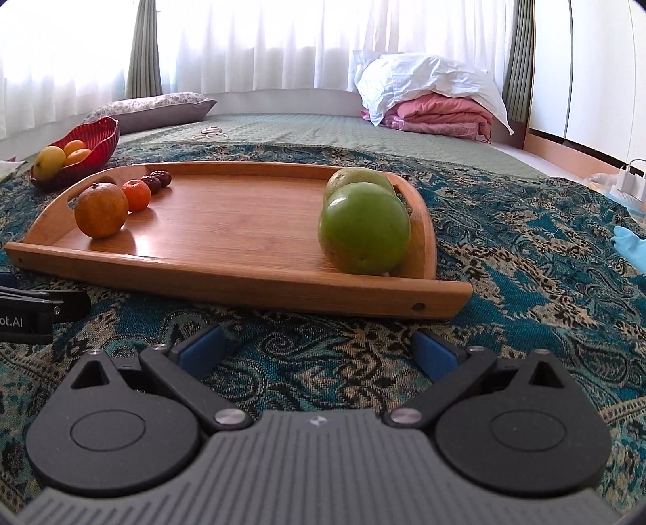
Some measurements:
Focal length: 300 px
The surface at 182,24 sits 1.27 metres from the camera.
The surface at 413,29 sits 1.28 metres from the camera.
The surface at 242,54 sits 1.41 metres from the camera.
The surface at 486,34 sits 1.20 metres from the camera.
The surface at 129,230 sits 0.24 metres from the camera.
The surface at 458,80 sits 1.13 metres from the camera.
